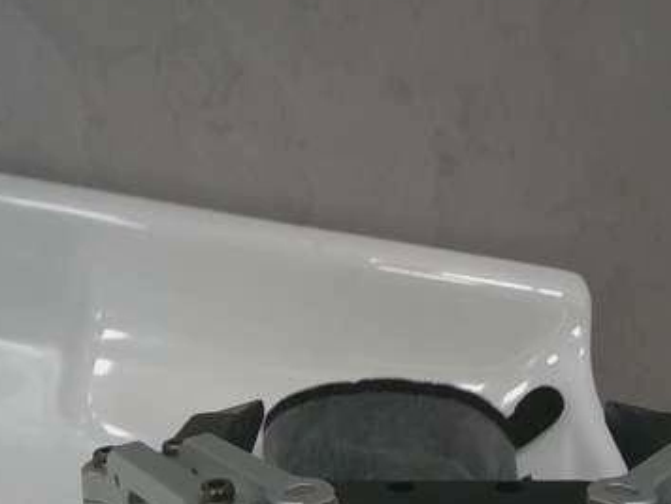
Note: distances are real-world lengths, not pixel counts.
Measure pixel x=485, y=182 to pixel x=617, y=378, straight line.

5.4 in

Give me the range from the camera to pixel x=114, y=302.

12.7 in

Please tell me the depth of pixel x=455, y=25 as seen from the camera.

11.7 in

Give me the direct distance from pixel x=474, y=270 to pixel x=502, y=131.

2.5 in

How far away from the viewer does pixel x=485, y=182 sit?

13.0 in

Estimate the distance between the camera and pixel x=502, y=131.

12.5 in

